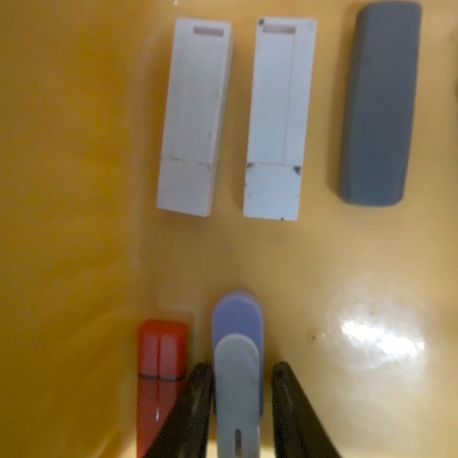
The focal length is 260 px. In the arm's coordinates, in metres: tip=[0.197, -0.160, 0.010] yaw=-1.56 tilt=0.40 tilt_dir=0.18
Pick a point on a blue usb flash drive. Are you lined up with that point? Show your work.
Blue usb flash drive: at (237, 317)
Going straight down, the gripper lands at: (247, 374)
Offset right in the picture ≈ -0.002 m
Offset up in the picture ≈ 0.025 m
Picture right, in the arm's axes = (cos(yaw), sin(yaw)) = (cos(-1.56), sin(-1.56)) = (0.011, -1.000)
Picture up, in the arm's axes = (-sin(yaw), cos(yaw)) = (1.000, 0.011)
Move = offset right × picture right + offset up × picture up = -0.002 × (0.011, -1.000) + 0.025 × (1.000, 0.011) = (0.025, 0.002) m
New position = tip + move = (0.197, -0.160) + (0.025, 0.002) = (0.222, -0.158) m
Distance to move = √(0.025² + 0.002²) = 0.025 m
Lined up (within 0.02 m)? 0.025 ≥ 0.02, so no
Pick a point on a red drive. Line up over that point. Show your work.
Red drive: at (162, 349)
Going straight down, the gripper lands at: (247, 374)
Offset right in the picture ≈ -0.030 m
Offset up in the picture ≈ 0.011 m
Picture right, in the arm's axes = (cos(yaw), sin(yaw)) = (cos(-1.56), sin(-1.56)) = (0.011, -1.000)
Picture up, in the arm's axes = (-sin(yaw), cos(yaw)) = (1.000, 0.011)
Move = offset right × picture right + offset up × picture up = -0.030 × (0.011, -1.000) + 0.011 × (1.000, 0.011) = (0.011, 0.030) m
New position = tip + move = (0.197, -0.160) + (0.011, 0.030) = (0.208, -0.130) m
Distance to move = √(0.011² + 0.030²) = 0.032 m
Already lined up (within 0.02 m)? 0.032 ≥ 0.02, so no
